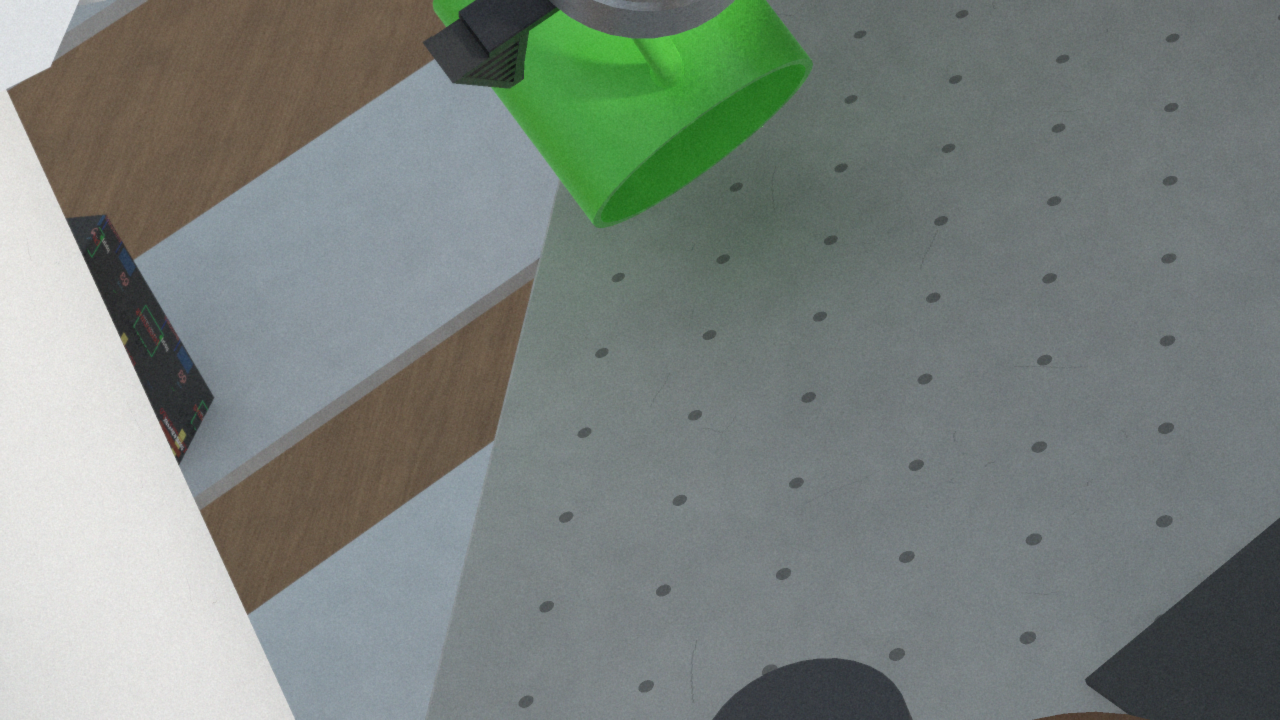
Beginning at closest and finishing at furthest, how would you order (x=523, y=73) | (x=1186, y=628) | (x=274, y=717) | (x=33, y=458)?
(x=33, y=458) → (x=274, y=717) → (x=1186, y=628) → (x=523, y=73)

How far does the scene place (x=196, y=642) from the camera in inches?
20.50

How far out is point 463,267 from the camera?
1.81 m

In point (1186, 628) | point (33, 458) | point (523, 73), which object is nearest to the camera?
point (33, 458)

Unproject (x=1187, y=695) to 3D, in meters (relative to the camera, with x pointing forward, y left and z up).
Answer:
(0.798, -0.146, -0.089)

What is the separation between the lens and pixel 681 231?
1.03 metres

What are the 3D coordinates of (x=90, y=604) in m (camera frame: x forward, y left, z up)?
(0.501, 0.092, -0.041)

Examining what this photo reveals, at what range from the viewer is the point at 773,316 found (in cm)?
97.8

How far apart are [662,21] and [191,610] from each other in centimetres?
37.2

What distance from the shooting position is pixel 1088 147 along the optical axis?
38.87 inches

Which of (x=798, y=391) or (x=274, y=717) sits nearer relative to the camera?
(x=274, y=717)

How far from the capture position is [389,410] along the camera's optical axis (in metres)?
2.24

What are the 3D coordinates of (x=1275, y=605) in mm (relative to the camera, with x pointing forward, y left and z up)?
(811, -172, -66)

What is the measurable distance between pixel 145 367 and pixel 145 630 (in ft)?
4.06

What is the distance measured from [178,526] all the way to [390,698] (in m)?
1.49

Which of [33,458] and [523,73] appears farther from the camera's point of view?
[523,73]

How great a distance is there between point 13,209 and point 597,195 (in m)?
0.48

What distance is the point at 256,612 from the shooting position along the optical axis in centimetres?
210.2

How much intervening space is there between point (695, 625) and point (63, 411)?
0.41m

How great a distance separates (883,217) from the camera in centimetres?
99.7

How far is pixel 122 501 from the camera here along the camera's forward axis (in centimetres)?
50.5

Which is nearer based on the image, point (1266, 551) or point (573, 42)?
point (1266, 551)

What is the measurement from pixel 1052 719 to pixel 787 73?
0.37 metres
